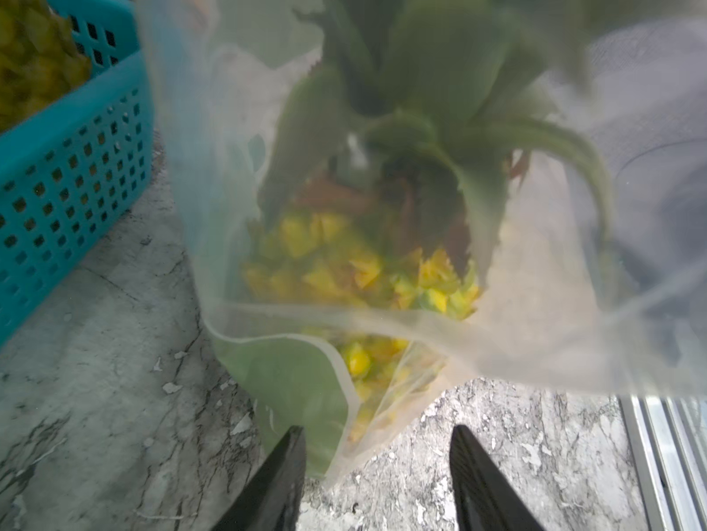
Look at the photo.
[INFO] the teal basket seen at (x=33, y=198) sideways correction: Left by 15.1 centimeters.
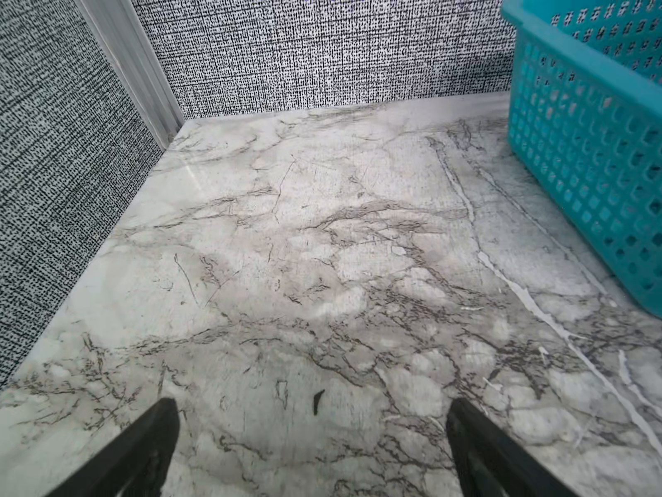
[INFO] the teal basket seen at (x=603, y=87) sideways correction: Right by 15.4 centimeters.
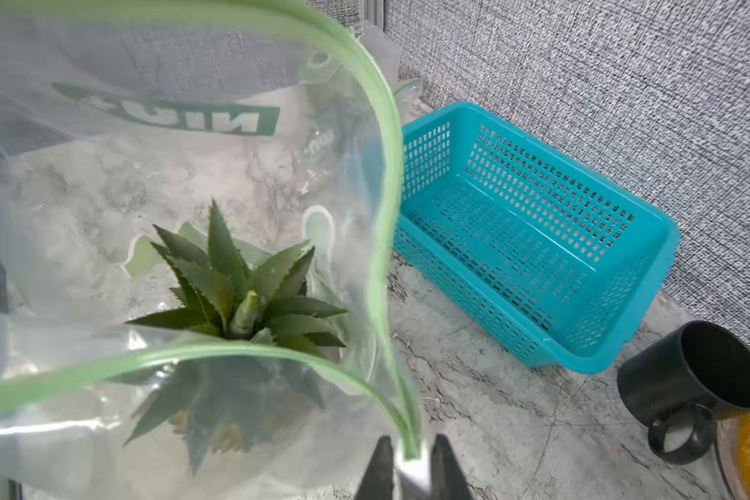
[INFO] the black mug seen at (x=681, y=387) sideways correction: Right by 25.3 centimeters.
